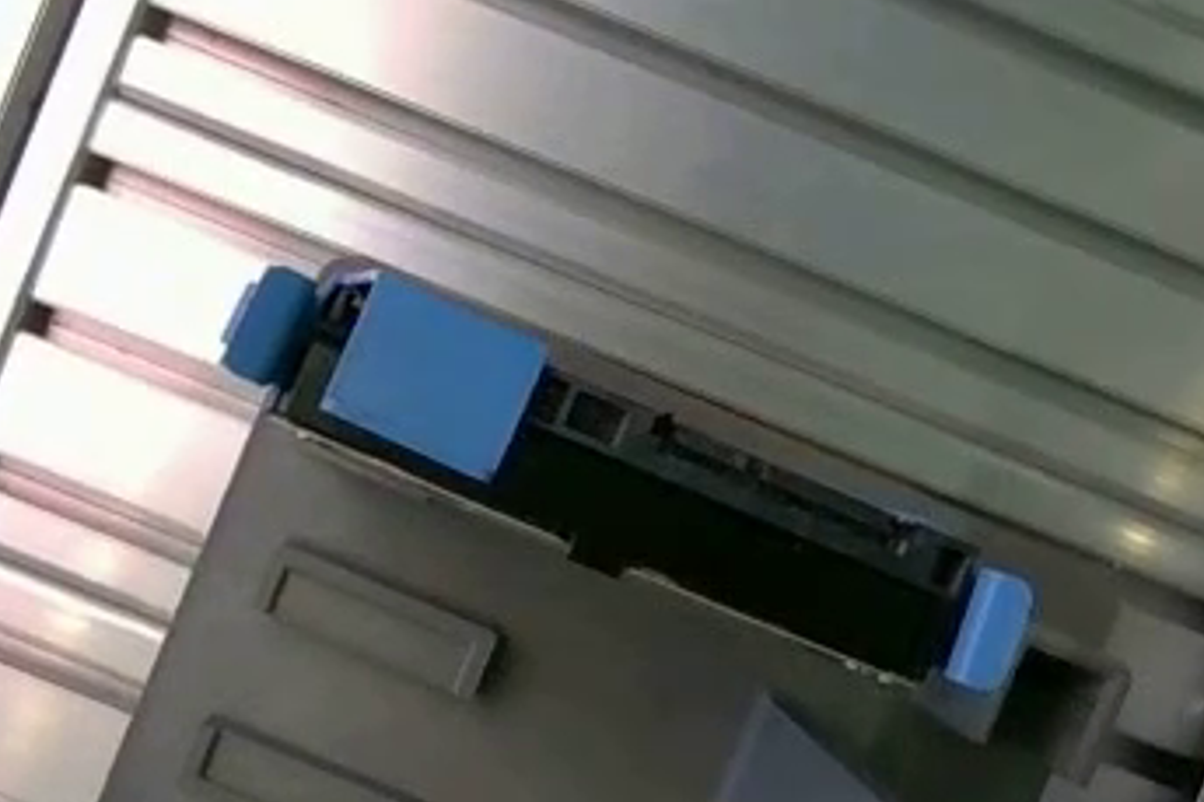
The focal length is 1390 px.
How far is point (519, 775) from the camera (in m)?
0.340
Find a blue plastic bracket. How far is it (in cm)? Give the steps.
Position in the image: (435, 376)
Endpoints: (348, 336), (523, 415)
Size in the image = √((523 - 348)² + (415 - 336)²) = 192 px
Physical size ≈ 2.6 cm
Distance from the camera = focal length × physical size / size in the image = 1390 × 2.6 / 192 = 18.8 cm
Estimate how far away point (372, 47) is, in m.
0.346
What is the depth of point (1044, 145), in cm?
35.0
